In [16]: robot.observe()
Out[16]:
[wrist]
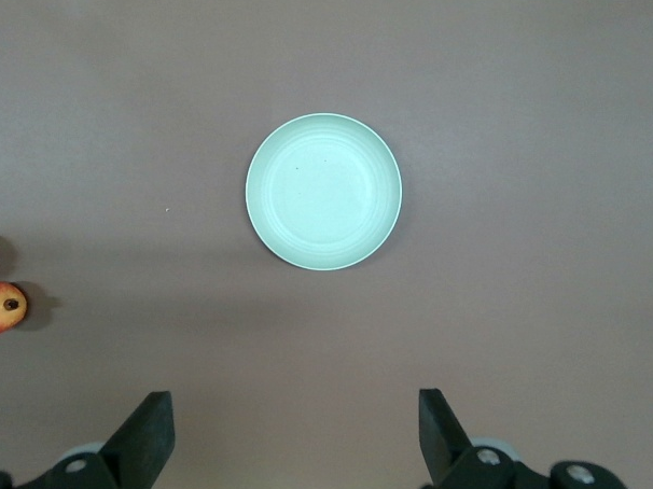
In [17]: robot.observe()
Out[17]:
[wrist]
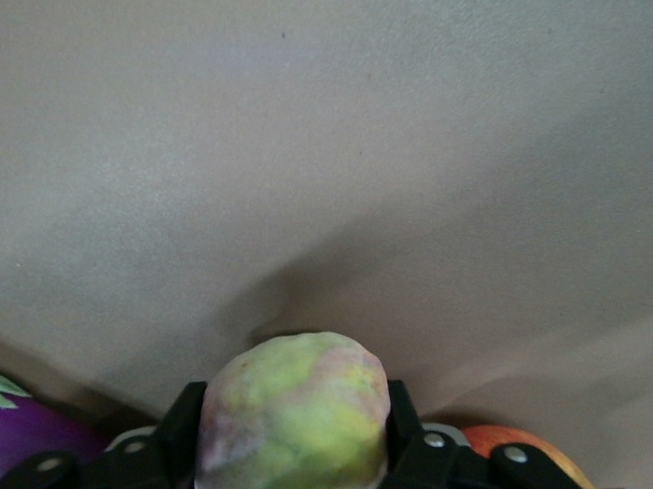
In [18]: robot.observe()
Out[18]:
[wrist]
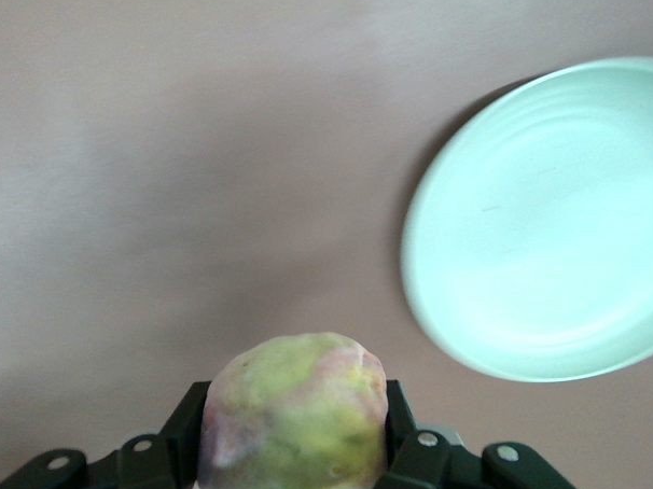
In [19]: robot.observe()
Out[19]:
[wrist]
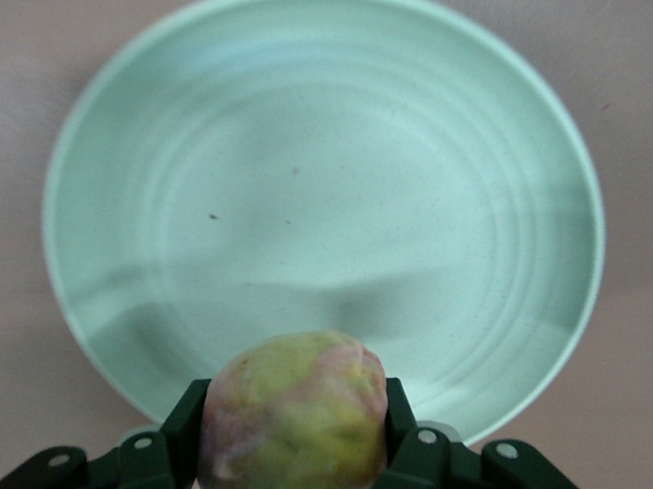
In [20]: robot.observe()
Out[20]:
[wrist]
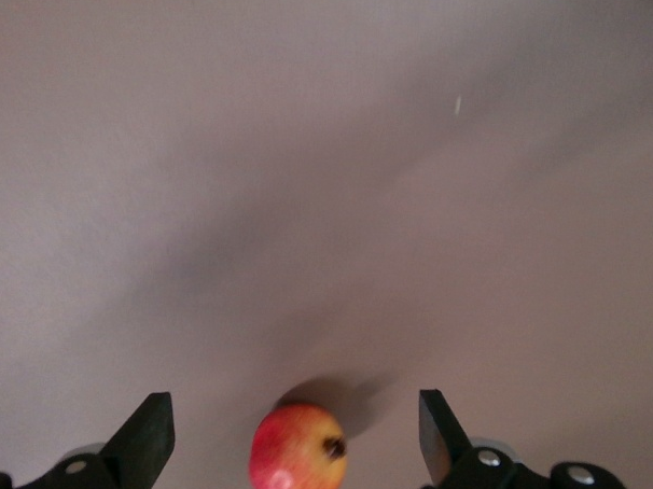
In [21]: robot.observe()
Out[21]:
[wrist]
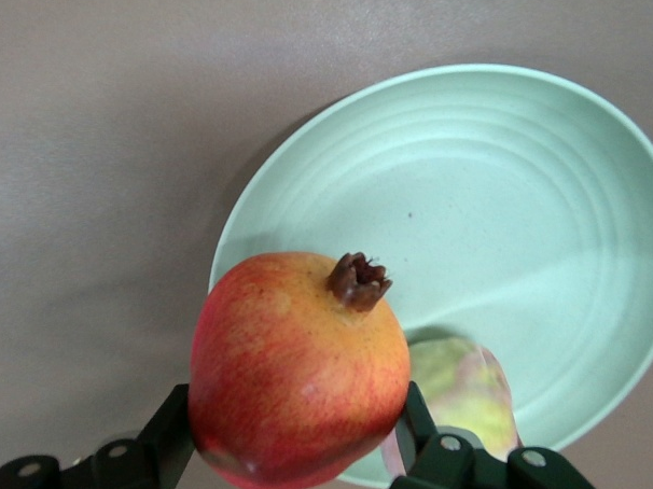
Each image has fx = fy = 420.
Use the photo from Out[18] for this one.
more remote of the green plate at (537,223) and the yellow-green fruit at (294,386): green plate
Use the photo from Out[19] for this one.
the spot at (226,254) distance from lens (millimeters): 195
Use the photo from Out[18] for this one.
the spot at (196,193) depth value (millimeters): 292
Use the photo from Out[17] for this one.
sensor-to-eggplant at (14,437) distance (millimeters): 161
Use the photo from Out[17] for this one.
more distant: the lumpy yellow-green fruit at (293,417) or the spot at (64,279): spot at (64,279)
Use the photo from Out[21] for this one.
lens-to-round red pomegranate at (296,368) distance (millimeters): 109
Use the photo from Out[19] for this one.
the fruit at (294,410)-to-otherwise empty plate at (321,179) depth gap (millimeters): 58
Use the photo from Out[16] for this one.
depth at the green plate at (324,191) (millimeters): 622
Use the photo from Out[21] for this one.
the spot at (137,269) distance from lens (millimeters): 209
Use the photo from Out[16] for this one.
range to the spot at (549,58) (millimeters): 602
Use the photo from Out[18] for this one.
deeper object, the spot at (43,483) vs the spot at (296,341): spot at (296,341)
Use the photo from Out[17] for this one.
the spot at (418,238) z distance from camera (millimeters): 160
